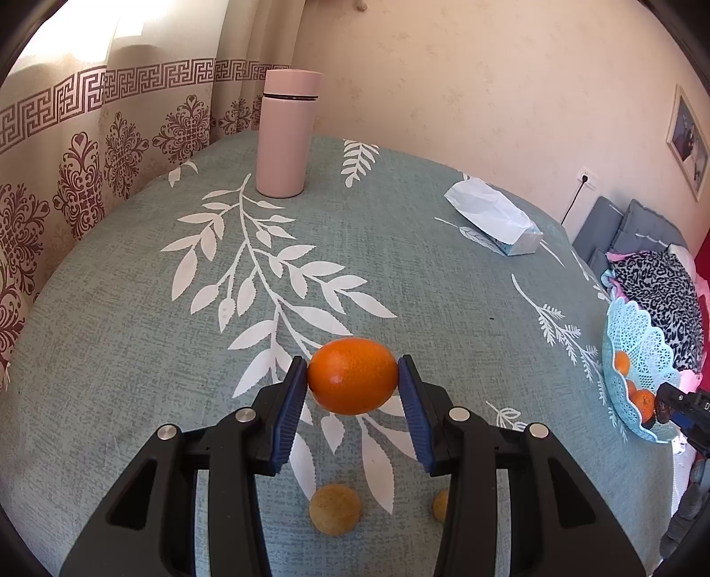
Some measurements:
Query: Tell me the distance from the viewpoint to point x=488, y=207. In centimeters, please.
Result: It's 32.9 centimeters away.
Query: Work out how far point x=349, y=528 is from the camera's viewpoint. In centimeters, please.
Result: 9.4 centimeters from the camera.
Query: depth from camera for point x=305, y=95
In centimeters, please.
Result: 23.4 centimeters.
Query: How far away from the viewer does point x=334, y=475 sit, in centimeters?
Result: About 12.6 centimeters from the camera.
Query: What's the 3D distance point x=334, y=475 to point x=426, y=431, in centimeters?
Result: It comes to 8.7 centimeters.
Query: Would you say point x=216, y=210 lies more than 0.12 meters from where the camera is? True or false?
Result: True.
